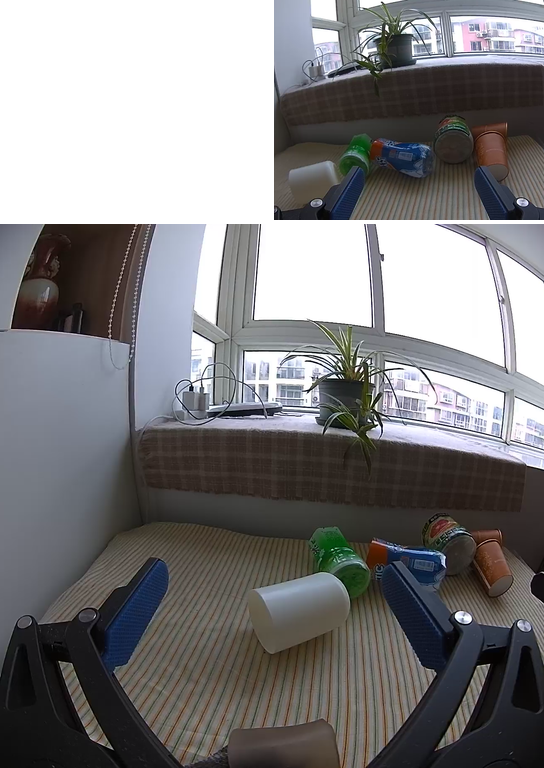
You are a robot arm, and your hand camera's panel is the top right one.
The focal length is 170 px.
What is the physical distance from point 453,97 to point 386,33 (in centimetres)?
32.2

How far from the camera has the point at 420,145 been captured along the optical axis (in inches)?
12.47

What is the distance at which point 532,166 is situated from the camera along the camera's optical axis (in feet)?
0.89

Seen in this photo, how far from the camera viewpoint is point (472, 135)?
0.35 metres

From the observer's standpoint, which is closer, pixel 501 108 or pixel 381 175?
pixel 381 175

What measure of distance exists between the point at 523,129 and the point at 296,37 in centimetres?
98.6

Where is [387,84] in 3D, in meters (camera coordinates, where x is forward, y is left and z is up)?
(0.462, 0.058, 0.068)

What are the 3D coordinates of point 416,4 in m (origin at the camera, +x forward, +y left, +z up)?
(1.031, -0.043, 0.736)

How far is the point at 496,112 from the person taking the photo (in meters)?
0.44

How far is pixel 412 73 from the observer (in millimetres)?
442

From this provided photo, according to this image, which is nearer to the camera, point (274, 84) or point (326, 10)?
point (274, 84)

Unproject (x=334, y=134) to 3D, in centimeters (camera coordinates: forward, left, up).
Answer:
(54.8, 25.9, -8.0)

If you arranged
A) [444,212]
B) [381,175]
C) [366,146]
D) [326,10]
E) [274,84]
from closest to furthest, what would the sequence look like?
[444,212] → [381,175] → [366,146] → [274,84] → [326,10]

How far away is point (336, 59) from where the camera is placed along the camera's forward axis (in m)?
1.10

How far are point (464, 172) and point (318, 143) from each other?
470mm

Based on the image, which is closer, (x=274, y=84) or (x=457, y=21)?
(x=274, y=84)

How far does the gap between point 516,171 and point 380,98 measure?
1.279ft

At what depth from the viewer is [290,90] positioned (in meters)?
0.56

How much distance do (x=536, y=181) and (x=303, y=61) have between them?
95.4 centimetres

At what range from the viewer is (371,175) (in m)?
0.34

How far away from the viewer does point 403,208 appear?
245 millimetres

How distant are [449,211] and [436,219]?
2.6 cm

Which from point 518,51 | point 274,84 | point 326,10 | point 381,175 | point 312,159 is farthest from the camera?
point 518,51
